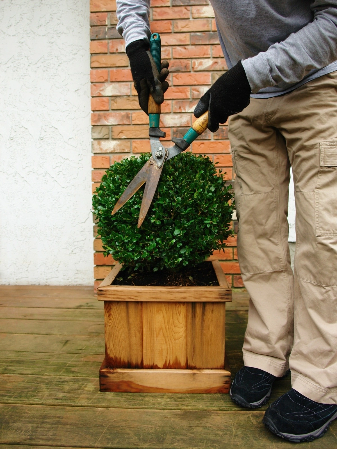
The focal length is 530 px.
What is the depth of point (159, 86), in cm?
153.7
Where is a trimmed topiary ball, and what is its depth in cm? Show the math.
Pixel: (168, 214)
Edge pixels: (98, 226), (230, 202)
Apparent span = √((230 - 98)² + (226 - 202)²) = 134 px
Physical span ≈ 39.5 cm
Depth = focal length × physical span / apparent span = 530 × 39.5 / 134 = 156.2 cm
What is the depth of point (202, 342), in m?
1.554
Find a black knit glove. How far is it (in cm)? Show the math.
Pixel: (147, 73)
Edge pixels: (136, 40), (156, 102)
Apparent span = √((156 - 136)² + (102 - 40)²) = 65 px
Physical span ≈ 18.8 cm
Depth = focal length × physical span / apparent span = 530 × 18.8 / 65 = 153.3 cm
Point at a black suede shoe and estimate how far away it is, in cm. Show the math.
Pixel: (252, 387)
Edge pixels: (231, 398), (288, 371)
Apparent span = √((288 - 231)² + (398 - 371)²) = 63 px
Physical span ≈ 17.8 cm
Depth = focal length × physical span / apparent span = 530 × 17.8 / 63 = 149.7 cm
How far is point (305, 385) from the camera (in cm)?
141.0
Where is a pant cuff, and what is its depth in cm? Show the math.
Pixel: (265, 363)
Edge pixels: (243, 357), (286, 370)
Apparent span = √((286 - 243)² + (370 - 357)²) = 45 px
Physical span ≈ 13.1 cm
Depth = focal length × physical span / apparent span = 530 × 13.1 / 45 = 154.3 cm
